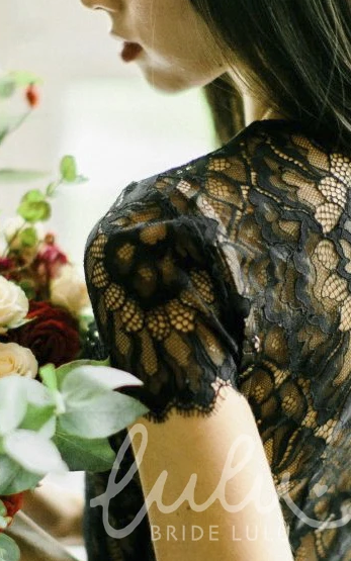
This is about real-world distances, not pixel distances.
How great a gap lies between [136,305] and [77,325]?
0.82ft

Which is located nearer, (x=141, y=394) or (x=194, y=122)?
(x=141, y=394)

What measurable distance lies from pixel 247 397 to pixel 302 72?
238 millimetres

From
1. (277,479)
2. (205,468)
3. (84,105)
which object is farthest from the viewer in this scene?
(84,105)

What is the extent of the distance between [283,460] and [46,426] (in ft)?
0.65

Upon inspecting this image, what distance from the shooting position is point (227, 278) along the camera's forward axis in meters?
0.64

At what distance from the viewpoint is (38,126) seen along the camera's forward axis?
138cm

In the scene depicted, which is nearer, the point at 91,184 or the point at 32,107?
the point at 32,107

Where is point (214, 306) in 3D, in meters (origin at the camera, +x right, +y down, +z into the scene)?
(0.03, 0.02, 0.64)

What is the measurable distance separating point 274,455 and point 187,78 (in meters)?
0.33

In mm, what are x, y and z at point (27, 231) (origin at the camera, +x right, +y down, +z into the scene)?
(-135, -44, 926)

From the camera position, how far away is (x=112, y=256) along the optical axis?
0.65 metres

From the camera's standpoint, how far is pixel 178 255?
0.64 m

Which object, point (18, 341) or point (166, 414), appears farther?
point (18, 341)

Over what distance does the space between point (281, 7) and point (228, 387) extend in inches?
11.0

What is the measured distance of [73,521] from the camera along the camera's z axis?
108cm

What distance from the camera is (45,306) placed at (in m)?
0.87

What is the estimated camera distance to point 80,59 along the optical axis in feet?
4.44

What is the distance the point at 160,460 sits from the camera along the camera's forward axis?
0.63m

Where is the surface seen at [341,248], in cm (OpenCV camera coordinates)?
(11, -2, 69)

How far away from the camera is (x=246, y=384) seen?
67 cm

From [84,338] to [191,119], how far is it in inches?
23.9

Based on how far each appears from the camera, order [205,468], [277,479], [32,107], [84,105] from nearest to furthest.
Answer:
[205,468] < [277,479] < [32,107] < [84,105]
